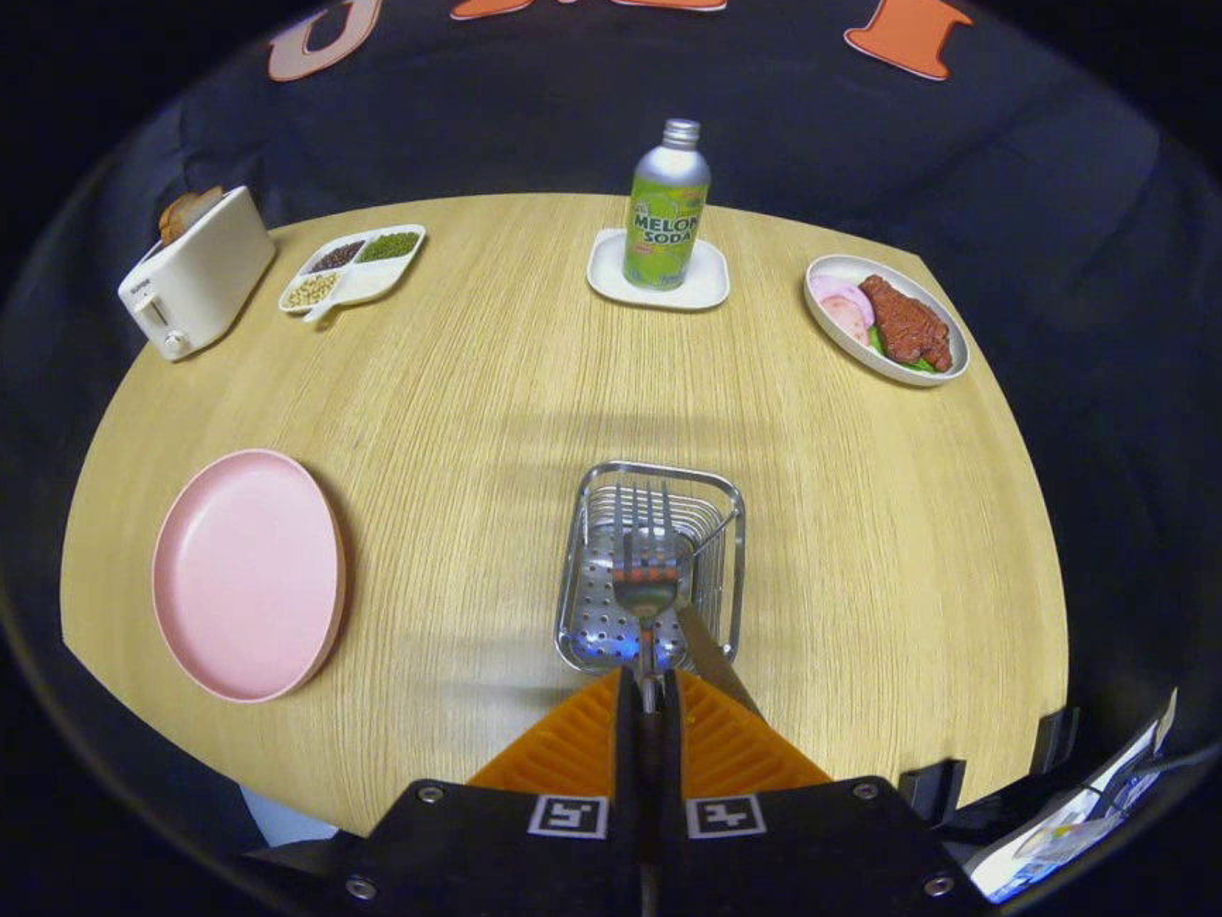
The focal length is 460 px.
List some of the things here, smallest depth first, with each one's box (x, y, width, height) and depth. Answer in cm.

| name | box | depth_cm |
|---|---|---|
| metal wire basket | [556, 461, 189, 213] | 24.3 |
| green soda bottle | [624, 119, 86, 172] | 27.4 |
| white divided dish | [278, 224, 148, 91] | 36.1 |
| brown meat | [859, 275, 93, 97] | 38.8 |
| white divided dish | [587, 227, 143, 83] | 40.7 |

